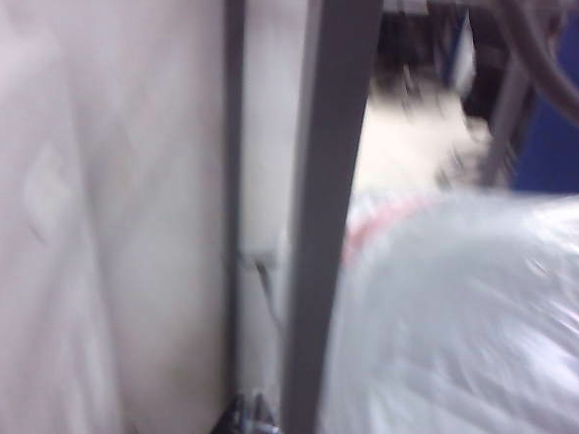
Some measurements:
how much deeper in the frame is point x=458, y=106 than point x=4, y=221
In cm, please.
264 cm, approximately.
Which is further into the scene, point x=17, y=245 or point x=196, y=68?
Point x=196, y=68 is the farther one.
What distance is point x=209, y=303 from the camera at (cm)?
Depth: 62 cm.
